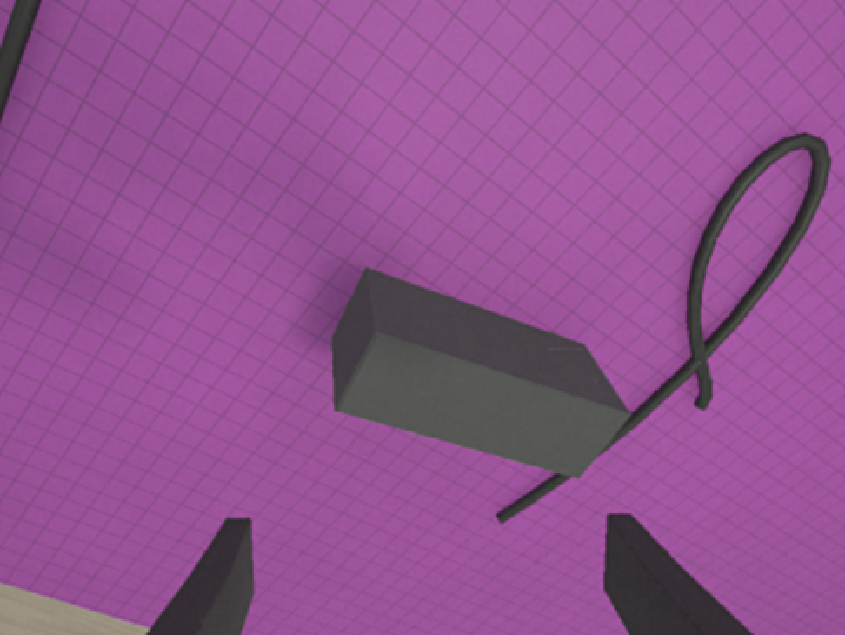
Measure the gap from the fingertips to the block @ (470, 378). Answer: Approximately 0.087 m.
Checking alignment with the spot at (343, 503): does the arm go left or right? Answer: Left, I think.
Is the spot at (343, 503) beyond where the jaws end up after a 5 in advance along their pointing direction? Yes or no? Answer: Yes.
